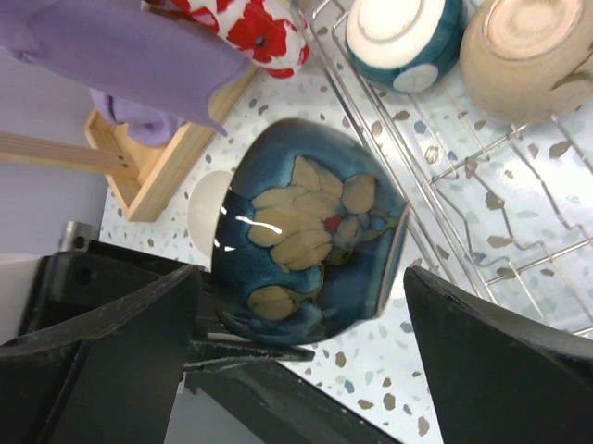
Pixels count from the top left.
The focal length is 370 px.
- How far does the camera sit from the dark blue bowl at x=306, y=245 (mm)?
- ~153 millimeters
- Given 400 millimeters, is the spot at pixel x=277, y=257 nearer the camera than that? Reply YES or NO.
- YES
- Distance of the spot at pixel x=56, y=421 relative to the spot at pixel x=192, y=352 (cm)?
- ~11.3 centimeters
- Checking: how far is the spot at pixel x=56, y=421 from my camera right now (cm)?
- ~6.7 centimeters
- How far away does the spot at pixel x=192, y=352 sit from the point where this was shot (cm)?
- ~17.6 centimeters
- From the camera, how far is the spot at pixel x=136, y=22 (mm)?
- ~300 millimeters
